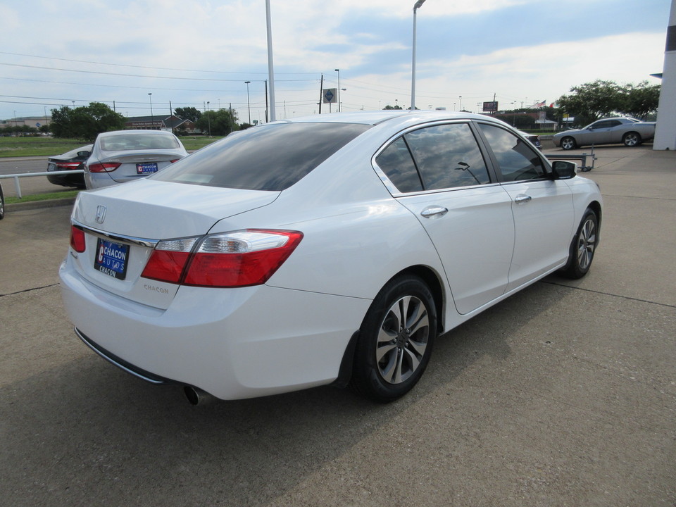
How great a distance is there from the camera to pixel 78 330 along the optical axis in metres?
2.81

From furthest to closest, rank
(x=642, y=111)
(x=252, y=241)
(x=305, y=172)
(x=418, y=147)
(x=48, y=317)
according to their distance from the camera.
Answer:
(x=642, y=111)
(x=48, y=317)
(x=418, y=147)
(x=305, y=172)
(x=252, y=241)

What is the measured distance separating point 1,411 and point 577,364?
3.47 m

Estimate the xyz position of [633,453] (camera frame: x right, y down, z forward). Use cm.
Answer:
(140, 95, 244)

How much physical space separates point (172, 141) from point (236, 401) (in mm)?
8275

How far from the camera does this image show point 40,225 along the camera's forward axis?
8344 mm

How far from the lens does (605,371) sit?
10.6ft

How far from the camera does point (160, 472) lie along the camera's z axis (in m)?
2.37

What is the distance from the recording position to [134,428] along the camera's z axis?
2709 mm

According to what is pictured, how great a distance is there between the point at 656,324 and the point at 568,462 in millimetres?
2117

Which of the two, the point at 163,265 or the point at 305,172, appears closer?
the point at 163,265

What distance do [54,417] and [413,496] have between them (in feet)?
6.53

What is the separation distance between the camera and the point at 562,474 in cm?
229

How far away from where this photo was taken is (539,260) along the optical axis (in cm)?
412

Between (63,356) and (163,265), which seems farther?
(63,356)

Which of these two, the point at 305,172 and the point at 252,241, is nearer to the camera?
the point at 252,241

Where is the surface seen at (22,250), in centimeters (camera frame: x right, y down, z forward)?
(-403, -4, 659)

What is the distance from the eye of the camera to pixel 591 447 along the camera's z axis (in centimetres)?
248

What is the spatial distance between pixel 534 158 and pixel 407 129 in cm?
161

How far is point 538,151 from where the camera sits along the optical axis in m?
4.31

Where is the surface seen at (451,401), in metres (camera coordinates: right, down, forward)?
(0.64, 0.84, 2.91)

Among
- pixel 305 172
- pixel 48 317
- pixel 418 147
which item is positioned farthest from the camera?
pixel 48 317

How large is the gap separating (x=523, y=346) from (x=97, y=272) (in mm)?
2764
